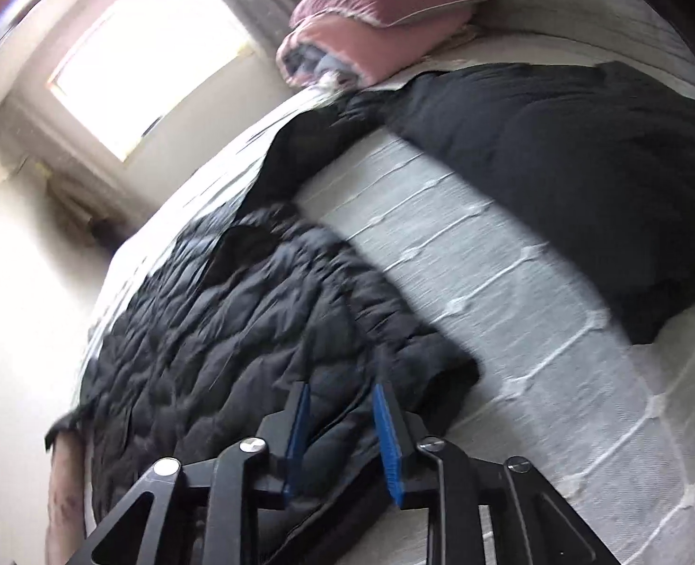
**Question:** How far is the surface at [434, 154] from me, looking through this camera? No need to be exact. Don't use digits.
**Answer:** Twelve inches

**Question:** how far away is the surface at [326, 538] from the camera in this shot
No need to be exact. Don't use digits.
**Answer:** Five inches

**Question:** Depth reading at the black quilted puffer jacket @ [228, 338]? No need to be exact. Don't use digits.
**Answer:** Ten inches

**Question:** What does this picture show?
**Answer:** A black quilted jacket lies spread out on a patterned grey bed cover, with a two-fingered gripper in front of it, another dark piece of fabric to the right, and pink bedding and a bright window behind.

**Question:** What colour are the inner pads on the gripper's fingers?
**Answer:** Blue

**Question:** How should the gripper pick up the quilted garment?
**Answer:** Pinch a fold of the fabric gently and lift slowly so it doesn't snag or tear.

